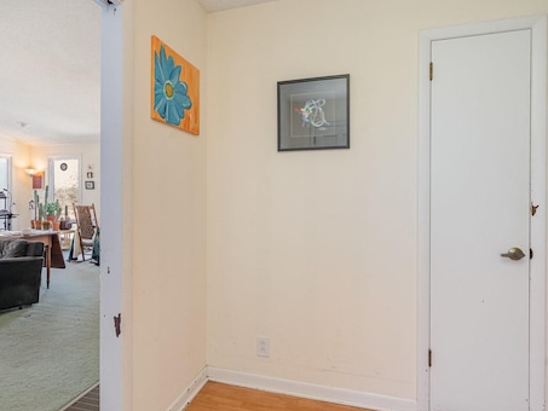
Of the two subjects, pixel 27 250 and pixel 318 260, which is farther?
pixel 27 250

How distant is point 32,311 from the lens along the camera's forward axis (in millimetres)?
3536

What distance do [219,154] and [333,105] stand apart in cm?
78

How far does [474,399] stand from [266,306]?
4.02ft

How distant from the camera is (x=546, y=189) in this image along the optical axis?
6.38 ft

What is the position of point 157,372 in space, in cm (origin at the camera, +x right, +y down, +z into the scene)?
(-60, 86, 179)

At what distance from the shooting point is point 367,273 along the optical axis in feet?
7.05

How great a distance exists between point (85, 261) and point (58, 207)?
179 cm

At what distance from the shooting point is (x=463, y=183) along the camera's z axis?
204 centimetres

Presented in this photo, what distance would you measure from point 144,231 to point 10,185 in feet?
25.1

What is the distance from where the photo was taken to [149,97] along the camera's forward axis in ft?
5.58

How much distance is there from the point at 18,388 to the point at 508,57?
3405 millimetres

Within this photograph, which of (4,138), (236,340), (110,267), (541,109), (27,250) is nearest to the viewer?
(110,267)

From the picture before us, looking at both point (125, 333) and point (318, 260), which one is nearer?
point (125, 333)

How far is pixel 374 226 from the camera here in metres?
2.14

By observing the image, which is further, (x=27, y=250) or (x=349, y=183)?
(x=27, y=250)

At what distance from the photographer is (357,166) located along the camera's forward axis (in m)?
2.16

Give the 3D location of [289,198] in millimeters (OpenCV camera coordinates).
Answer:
(89, -41, 2262)

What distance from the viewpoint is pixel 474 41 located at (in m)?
2.03

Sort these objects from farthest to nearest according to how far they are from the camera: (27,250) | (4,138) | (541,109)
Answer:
(4,138) > (27,250) > (541,109)

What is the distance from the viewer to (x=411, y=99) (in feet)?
6.88

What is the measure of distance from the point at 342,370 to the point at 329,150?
4.33 ft

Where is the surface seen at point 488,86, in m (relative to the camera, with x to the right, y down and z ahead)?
(1.13, -0.63, 2.02)
